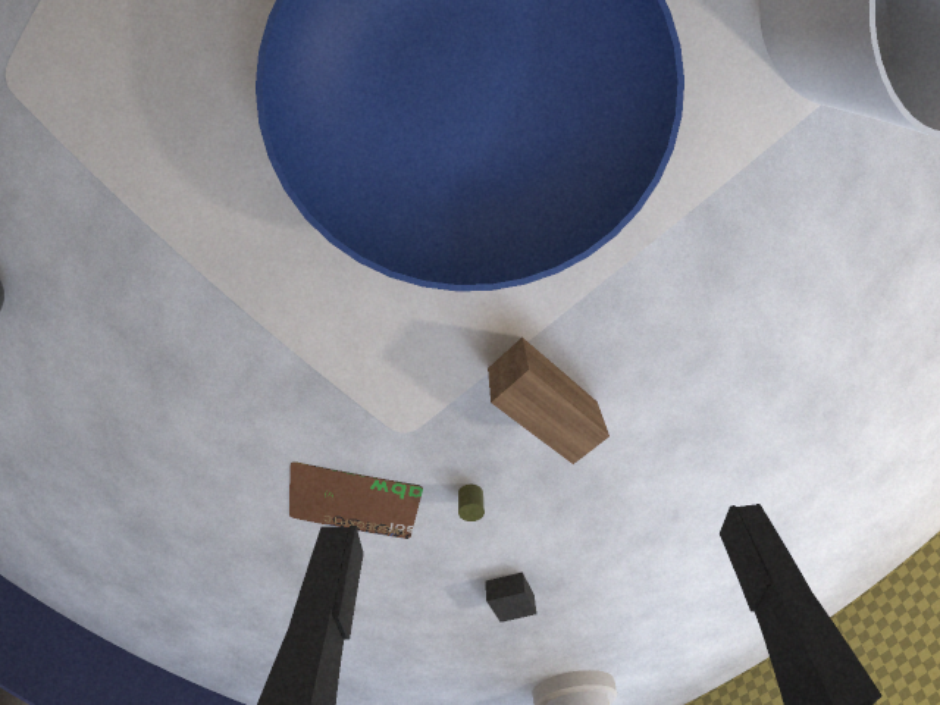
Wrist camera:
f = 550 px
- sideways offset the card seen at (353, 500) vs gripper
Reply in plain English.
- I'd say 9.7 cm to the left.
- how far ahead of the gripper tips is the spot at (530, 96) along its axis
Reply in plain English.
- 16.7 cm from the fingertips.
- Estimate the left/right move needed to align the gripper with the cap seen at (470, 503). Reply in plain English.
- That's 2.0 cm to the left.
- Could you estimate how far the bowl seen at (469, 128) is from the camera? Reply in plain English.
- Approximately 22.6 cm.
- Give me the range from the camera to the cap seen at (470, 503). Reply in plain English.
- About 32.4 cm.
- I'm aiming for the spot at (564, 379): left or right from here? Reply in plain English.
- Right, judging by the image.
- Find the left/right offset of the bowl seen at (469, 128) relative to the tips of the gripper. Reply in plain English.
- About 1.7 cm to the left.
- Looking at this frame, how far are the fingertips from the block seen at (510, 597)? Reply in plain English.
- Around 29.4 cm to the block seen at (510, 597).
